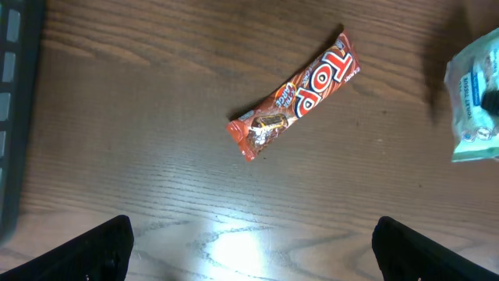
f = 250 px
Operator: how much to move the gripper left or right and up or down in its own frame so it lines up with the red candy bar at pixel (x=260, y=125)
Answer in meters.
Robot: right: 0.010 m, then down: 0.036 m
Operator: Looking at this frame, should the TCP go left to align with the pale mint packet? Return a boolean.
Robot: false
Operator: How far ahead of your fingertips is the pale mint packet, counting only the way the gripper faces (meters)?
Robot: approximately 0.178 m
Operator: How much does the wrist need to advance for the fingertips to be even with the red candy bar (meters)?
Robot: approximately 0.190 m
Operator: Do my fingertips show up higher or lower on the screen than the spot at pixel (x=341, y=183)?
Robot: lower
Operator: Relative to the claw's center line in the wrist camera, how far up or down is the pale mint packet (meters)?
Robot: up: 0.022 m
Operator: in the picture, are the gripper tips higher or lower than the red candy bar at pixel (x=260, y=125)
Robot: lower
